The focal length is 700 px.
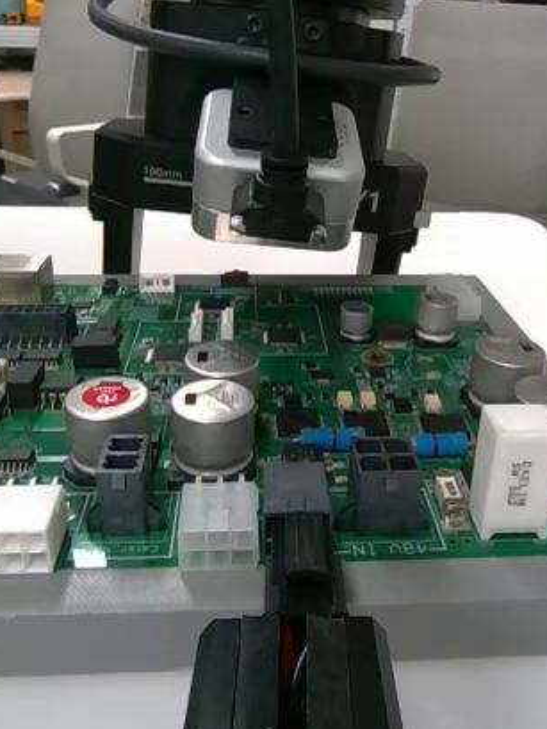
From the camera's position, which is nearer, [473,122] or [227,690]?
[227,690]

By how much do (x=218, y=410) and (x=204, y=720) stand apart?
0.066 metres

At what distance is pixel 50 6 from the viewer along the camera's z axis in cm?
178.8

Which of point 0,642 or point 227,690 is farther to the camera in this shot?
point 0,642

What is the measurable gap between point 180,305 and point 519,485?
0.131 meters

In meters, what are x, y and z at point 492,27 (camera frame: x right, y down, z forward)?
(0.529, -0.816, 1.614)

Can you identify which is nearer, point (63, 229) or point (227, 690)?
point (227, 690)

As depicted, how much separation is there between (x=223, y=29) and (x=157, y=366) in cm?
10.3

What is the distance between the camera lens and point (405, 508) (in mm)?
128

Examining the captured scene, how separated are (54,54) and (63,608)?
1.917 m

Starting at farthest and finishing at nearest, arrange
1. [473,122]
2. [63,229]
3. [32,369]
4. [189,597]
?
[473,122] > [63,229] > [32,369] > [189,597]

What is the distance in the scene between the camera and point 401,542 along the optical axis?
0.129 metres

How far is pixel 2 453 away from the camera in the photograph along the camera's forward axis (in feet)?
0.510

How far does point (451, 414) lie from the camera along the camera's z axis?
6.43 inches

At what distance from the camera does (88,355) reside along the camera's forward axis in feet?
0.620

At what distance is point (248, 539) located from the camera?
0.122 m

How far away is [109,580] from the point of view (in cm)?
12.4

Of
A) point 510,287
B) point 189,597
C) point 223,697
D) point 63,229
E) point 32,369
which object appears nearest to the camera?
point 223,697

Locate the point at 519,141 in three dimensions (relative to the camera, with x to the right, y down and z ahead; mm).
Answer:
(593, -539, 1628)

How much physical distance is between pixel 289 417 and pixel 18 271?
0.394ft

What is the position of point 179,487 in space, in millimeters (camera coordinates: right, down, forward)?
(-19, 25, 145)

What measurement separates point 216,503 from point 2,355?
0.101 m

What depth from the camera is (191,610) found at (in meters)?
0.118
